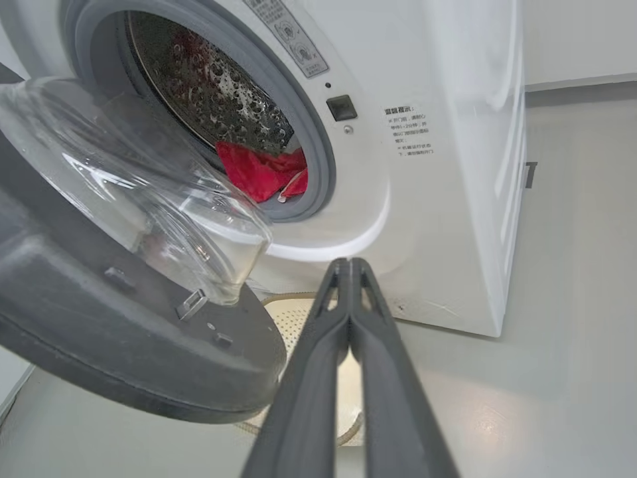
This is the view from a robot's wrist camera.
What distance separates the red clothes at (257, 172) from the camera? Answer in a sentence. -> I'd estimate 52.6 centimeters.
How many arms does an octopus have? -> Eight arms
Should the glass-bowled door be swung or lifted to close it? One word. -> Swung
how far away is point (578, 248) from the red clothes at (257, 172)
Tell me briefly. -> Estimated: 57.6 centimeters.
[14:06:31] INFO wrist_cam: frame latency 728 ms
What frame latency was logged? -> 728 ms
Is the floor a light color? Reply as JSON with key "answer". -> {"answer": "yes"}
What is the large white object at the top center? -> It is a front-loading washing machine.
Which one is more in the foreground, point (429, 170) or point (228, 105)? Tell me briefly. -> Point (429, 170).
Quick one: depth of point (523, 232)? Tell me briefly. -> About 62.7 centimeters from the camera.
